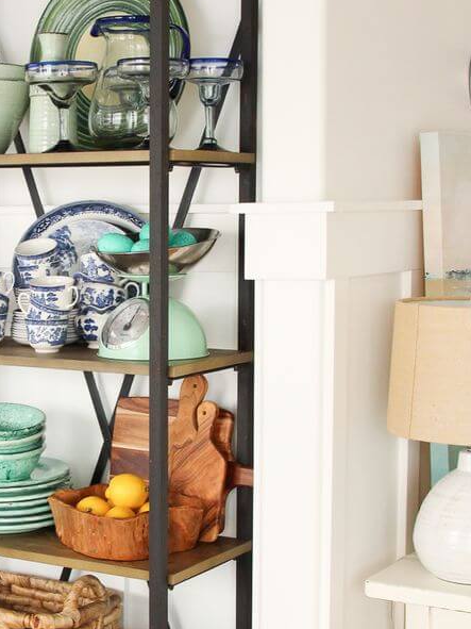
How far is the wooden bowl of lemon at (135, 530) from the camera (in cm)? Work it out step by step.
Endpoints: (51, 512), (201, 533)
Real span ≈ 27.7 cm
Span in pixels = √((201 − 51)² + (533 − 512)²) = 151 px
Focal length ≈ 1350 px
Distance = focal length × real span ÷ span in pixels = 1350 × 27.7 ÷ 151 = 247.6 cm
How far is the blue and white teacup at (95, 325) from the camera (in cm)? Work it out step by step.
Endpoints: (92, 310), (92, 348)
Real span ≈ 7.2 cm
Span in pixels = 348 − 310 = 38 px
Distance = focal length × real span ÷ span in pixels = 1350 × 7.2 ÷ 38 = 255.8 cm
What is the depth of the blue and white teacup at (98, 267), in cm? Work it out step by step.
Endpoints: (84, 253), (119, 284)
Real span ≈ 8.8 cm
Span in pixels = √((119 − 84)² + (284 − 253)²) = 47 px
Distance = focal length × real span ÷ span in pixels = 1350 × 8.8 ÷ 47 = 252.8 cm
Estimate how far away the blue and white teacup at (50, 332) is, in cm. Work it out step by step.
Endpoints: (25, 324), (70, 324)
Real span ≈ 8.3 cm
Span in pixels = 70 − 25 = 45 px
Distance = focal length × real span ÷ span in pixels = 1350 × 8.3 ÷ 45 = 249.0 cm
